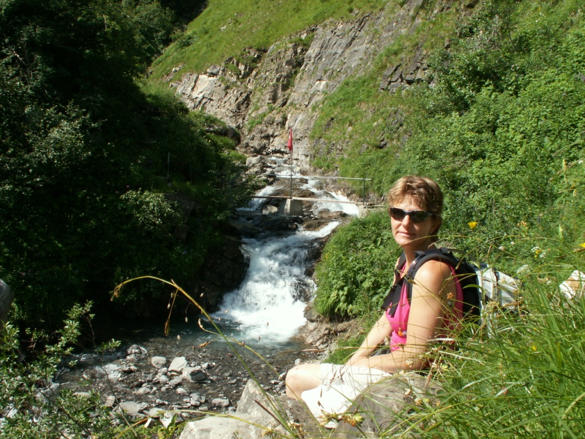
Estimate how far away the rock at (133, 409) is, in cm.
710.0
